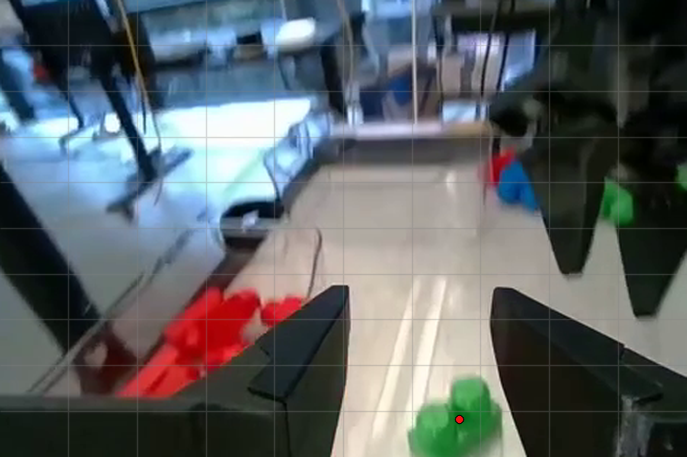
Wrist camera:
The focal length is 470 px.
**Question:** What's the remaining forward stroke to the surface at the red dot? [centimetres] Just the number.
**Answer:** 15.6

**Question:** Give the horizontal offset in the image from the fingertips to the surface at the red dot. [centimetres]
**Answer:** 5.3 right

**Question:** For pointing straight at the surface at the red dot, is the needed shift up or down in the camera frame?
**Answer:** down

